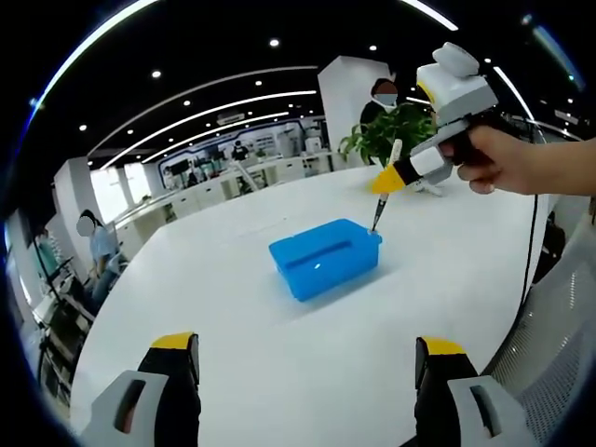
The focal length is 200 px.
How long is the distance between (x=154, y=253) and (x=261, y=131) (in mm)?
5009

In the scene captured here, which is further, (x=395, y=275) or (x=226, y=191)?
(x=226, y=191)

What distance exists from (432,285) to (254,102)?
5.527 m

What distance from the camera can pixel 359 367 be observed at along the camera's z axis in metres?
0.182

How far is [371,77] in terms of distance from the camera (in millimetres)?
2090

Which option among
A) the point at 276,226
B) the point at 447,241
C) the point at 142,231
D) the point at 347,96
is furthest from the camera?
the point at 347,96

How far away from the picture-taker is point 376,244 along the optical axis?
1.013ft

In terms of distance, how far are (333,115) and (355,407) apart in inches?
152.58

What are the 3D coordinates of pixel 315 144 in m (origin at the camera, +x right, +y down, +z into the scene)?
(0.111, -1.739, 3.263)

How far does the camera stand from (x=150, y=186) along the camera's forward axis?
13.586 feet

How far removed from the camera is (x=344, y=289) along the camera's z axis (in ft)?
0.982

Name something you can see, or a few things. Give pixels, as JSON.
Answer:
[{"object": "tweezers", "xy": [379, 209]}]

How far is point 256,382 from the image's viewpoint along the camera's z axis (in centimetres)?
18.1

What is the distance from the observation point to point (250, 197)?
942 millimetres

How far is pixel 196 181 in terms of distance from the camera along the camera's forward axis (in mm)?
4581

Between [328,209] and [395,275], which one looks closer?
[395,275]

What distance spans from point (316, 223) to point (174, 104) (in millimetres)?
4386

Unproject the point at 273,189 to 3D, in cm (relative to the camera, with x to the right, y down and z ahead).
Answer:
(-19.0, -27.3, 101.2)
